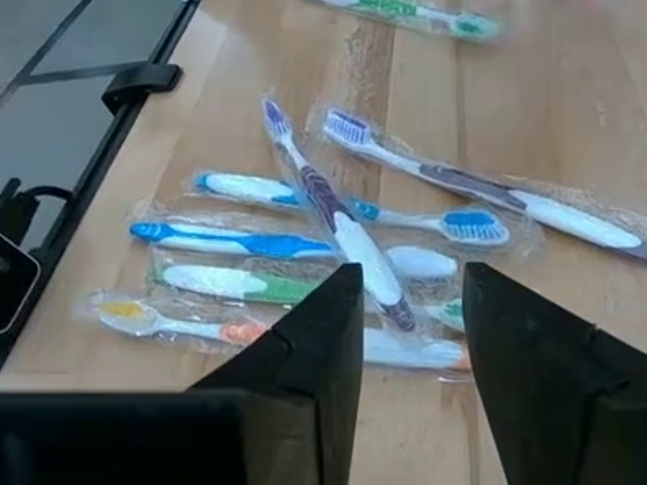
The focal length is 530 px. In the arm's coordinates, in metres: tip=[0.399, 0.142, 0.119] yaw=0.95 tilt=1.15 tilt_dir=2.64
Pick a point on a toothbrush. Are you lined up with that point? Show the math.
Toothbrush: at (348, 130)
Where the gripper would land if it went straight down: (469, 463)
Gap right in the picture ≈ -0.043 m
Gap up in the picture ≈ 0.176 m
Picture right, in the arm's axes = (cos(yaw), sin(yaw)) = (cos(0.95), sin(0.95)) = (0.582, 0.813)
Picture up, in the arm's axes = (-sin(yaw), cos(yaw)) = (-0.813, 0.582)
Move = gap right · picture right + gap up · picture up = -0.043 · (0.582, 0.813) + 0.176 · (-0.813, 0.582) = (-0.168, 0.067) m
New position = tip + move = (0.399, 0.142) + (-0.168, 0.067) = (0.231, 0.209) m
Distance to move = √((-0.168)² + 0.067²) = 0.181 m
Lined up (within 0.02 m)? 0.181 ≥ 0.02, so no
